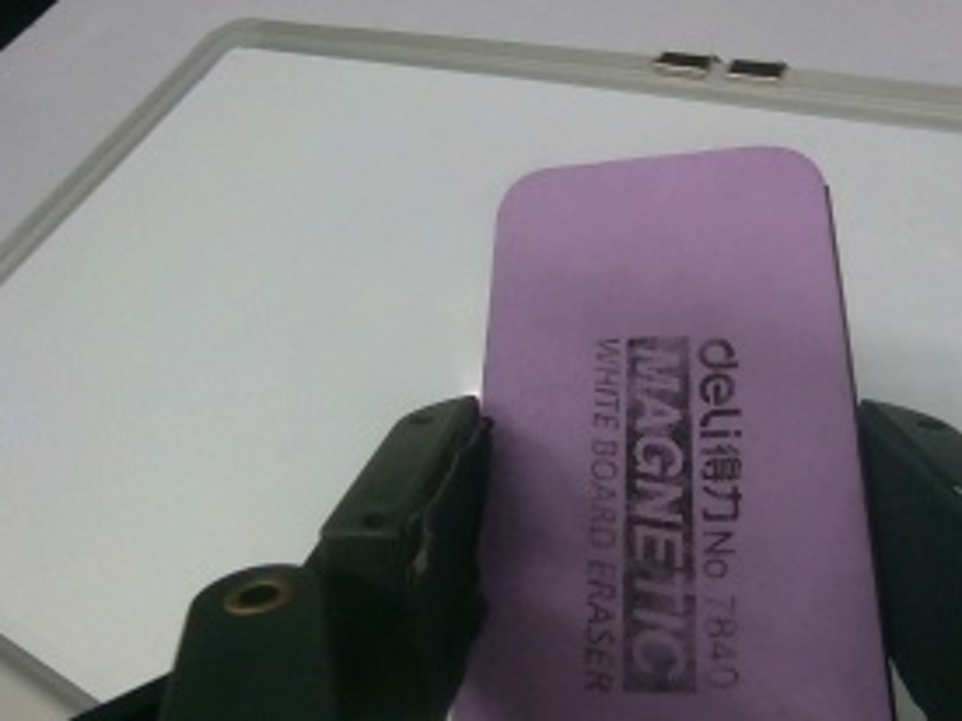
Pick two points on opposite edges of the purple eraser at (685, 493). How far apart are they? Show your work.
True size ≈ 4.2 cm
Opposite edges: (491, 493), (862, 493)
Apparent size = 862 − 491 = 371 px
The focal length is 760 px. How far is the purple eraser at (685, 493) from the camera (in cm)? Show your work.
Depth = focal length × true size ÷ apparent size = 760 × 4.2 ÷ 371 = 8.6 cm
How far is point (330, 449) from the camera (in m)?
0.209
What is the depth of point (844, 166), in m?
0.218
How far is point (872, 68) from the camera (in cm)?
24.3
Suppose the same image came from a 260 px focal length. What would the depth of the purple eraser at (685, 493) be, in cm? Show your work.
Depth = focal length × true size ÷ apparent size = 260 × 4.2 ÷ 371 = 2.9 cm
